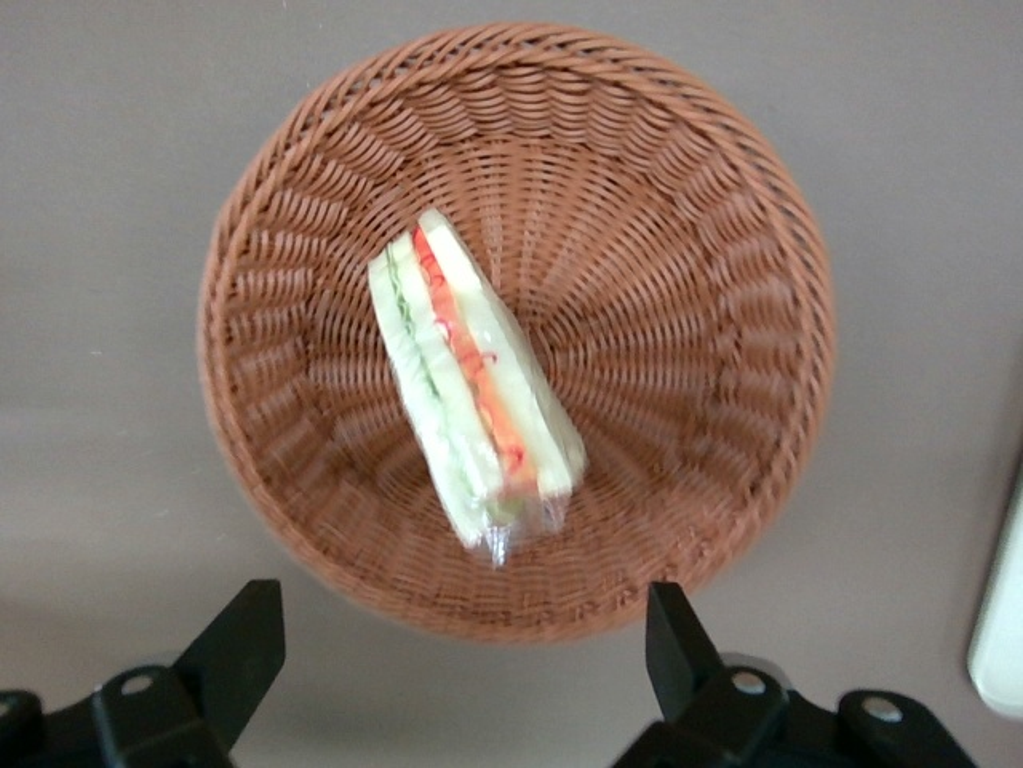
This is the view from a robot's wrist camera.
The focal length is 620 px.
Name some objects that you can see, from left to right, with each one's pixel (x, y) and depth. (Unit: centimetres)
wrapped sandwich: [505, 460]; 22.8 cm
brown wicker basket: [668, 276]; 31.5 cm

